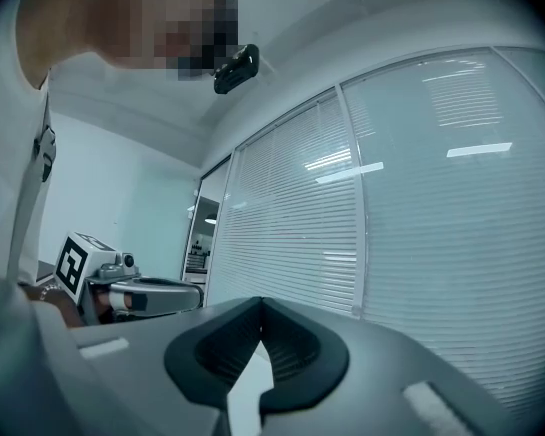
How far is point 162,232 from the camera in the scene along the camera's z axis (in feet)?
5.269

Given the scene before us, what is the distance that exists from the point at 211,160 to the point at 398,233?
203.6 cm

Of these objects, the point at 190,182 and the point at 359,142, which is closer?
the point at 359,142

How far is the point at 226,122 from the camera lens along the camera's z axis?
1949mm

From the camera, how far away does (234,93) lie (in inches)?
72.24

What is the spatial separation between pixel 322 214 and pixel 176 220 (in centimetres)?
184.0

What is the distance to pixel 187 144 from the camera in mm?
2016

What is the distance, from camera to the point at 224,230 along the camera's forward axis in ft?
3.832

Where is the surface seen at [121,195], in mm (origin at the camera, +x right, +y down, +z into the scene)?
(-1779, -288, 1298)

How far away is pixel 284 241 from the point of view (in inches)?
29.56

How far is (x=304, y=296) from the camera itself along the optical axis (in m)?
0.587

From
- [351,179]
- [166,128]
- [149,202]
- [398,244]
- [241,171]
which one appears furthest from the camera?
[166,128]

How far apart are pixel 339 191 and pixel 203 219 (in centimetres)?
256.1

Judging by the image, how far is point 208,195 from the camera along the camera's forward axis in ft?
7.440

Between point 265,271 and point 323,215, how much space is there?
0.412 metres

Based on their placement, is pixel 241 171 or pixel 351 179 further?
pixel 241 171

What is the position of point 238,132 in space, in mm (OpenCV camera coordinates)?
(-361, -942, 1511)

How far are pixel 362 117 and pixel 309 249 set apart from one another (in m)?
0.693

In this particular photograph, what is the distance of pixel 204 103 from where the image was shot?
187.9 cm

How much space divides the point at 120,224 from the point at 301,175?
198.2 centimetres

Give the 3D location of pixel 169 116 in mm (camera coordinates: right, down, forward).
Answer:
(-1590, -1630, 1824)

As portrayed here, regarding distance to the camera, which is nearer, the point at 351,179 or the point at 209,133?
the point at 351,179

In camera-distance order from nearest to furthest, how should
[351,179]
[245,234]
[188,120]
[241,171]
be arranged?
[351,179] < [245,234] < [241,171] < [188,120]
